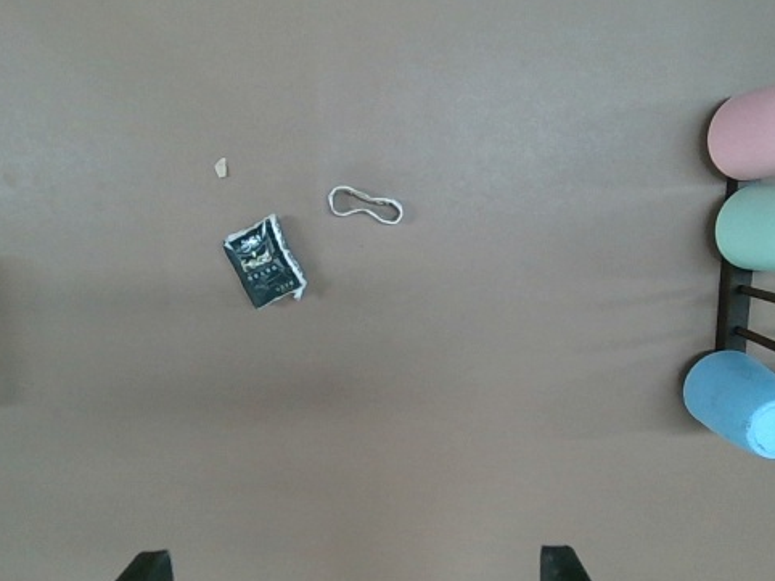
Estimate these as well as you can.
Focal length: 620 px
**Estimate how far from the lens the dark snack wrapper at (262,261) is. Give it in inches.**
22.7

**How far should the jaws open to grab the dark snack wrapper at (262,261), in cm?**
5.4

